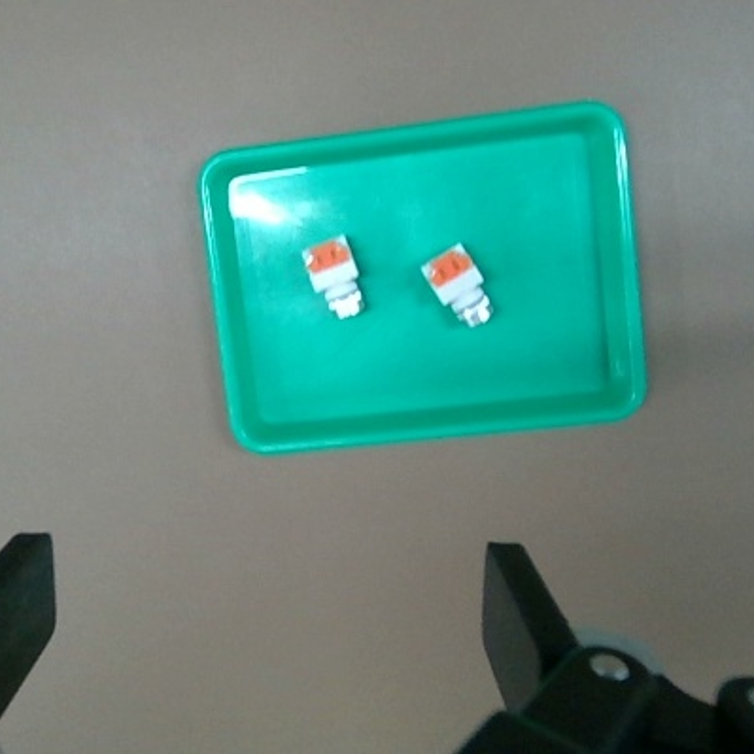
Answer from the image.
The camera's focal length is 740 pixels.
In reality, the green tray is 0.33 m wide.
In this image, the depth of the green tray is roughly 0.60 m.
